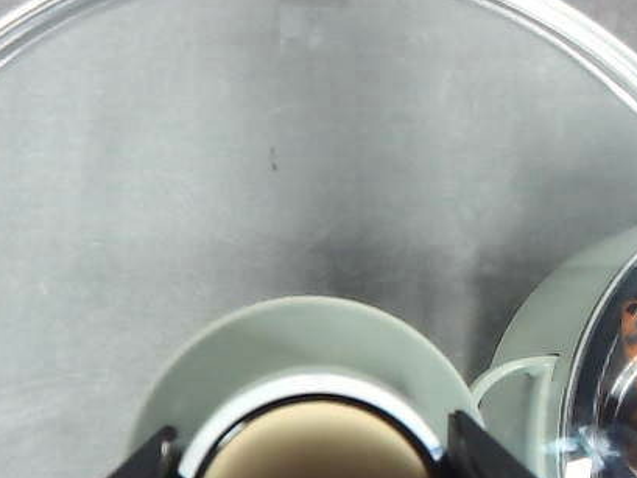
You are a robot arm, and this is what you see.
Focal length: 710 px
Which sits further from the lens, the surface at (89, 393) or the surface at (25, 45)?
=> surface at (89, 393)
What's the distance from my viewpoint to the surface at (475, 134)? I need it in mm. Leave out the unit.
=> 445
Let me know the depth of the surface at (8, 458). I need it in mm. Leave out the unit.
=> 394
what is distance between the surface at (25, 45) and the surface at (380, 193)
I need it in mm. Leave out the unit.
=> 291
Report the point-to-point distance between the surface at (362, 92) and the surface at (89, 393). I need it in mm. Leave out the unit.
=> 245
Quick sanity check: the surface at (362, 92) more than 200 mm out from the camera? (Y/N)
=> Y
Please report the distance between the lens and the surface at (38, 410). I need it in mm. Leave out the unit.
=> 401
the depth at the surface at (380, 193)? I need it in mm. Leave out the unit.
=> 435
